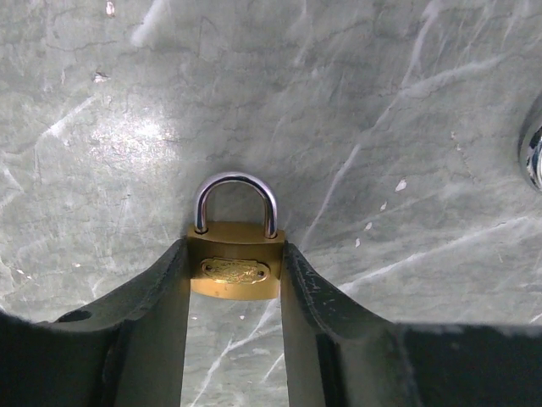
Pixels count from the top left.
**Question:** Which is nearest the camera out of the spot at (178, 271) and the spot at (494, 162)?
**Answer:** The spot at (178, 271).

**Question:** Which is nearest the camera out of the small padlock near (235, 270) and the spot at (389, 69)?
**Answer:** The spot at (389, 69).

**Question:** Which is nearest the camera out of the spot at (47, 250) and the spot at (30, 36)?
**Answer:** The spot at (30, 36).

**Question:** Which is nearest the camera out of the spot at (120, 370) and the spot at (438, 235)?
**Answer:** The spot at (120, 370).

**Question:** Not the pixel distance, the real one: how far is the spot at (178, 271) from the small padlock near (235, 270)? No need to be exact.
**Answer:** 3 centimeters.

